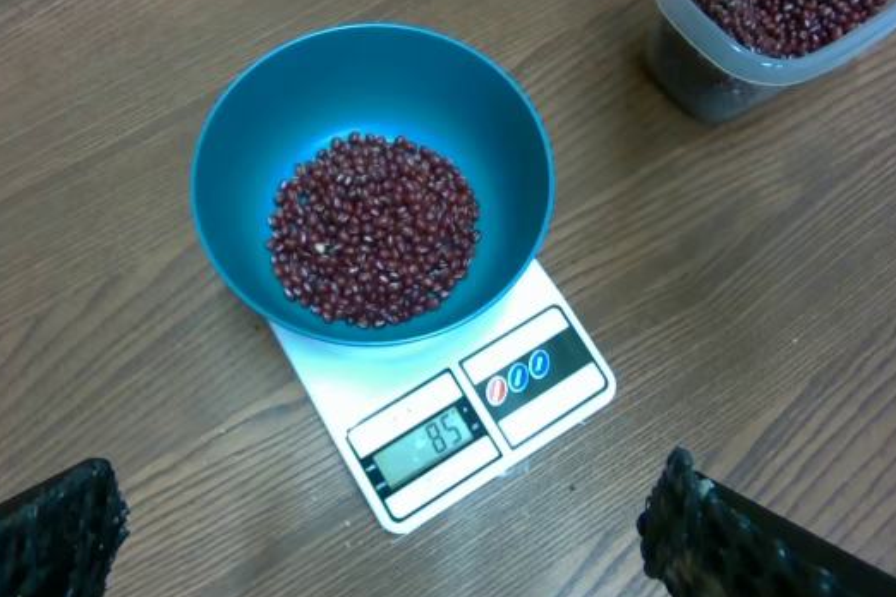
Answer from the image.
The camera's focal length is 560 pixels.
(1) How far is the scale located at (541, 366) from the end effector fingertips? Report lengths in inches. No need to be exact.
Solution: 9 inches
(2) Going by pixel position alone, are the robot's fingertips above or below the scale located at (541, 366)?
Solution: Below
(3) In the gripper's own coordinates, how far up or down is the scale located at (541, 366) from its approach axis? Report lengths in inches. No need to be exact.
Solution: Down: 4 inches
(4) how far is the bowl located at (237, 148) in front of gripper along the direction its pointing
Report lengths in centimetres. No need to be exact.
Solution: 22 centimetres
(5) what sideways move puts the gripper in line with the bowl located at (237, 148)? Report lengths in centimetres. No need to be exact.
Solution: Left: 8 centimetres
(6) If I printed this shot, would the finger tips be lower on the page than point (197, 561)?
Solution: No
